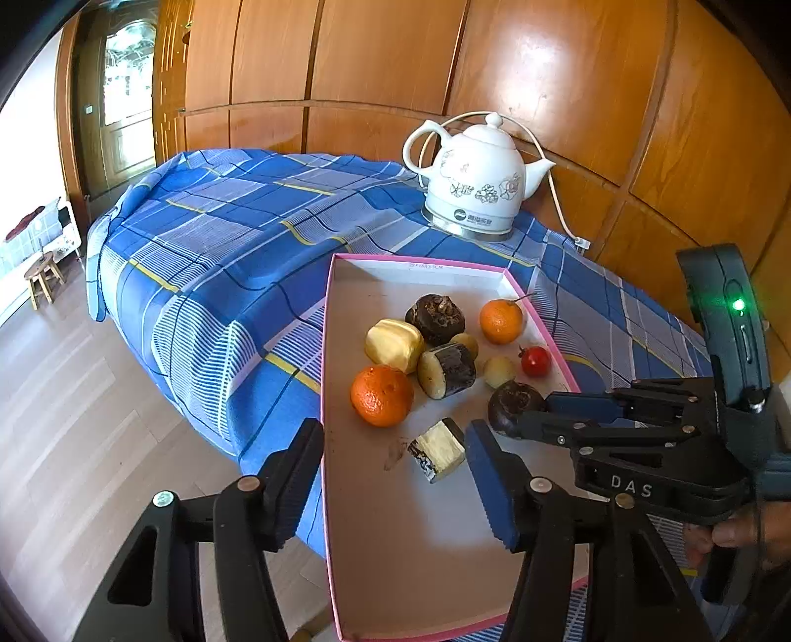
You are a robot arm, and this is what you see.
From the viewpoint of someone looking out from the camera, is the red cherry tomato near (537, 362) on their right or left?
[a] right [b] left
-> a
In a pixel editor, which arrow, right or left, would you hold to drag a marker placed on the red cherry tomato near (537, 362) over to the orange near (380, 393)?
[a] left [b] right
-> a
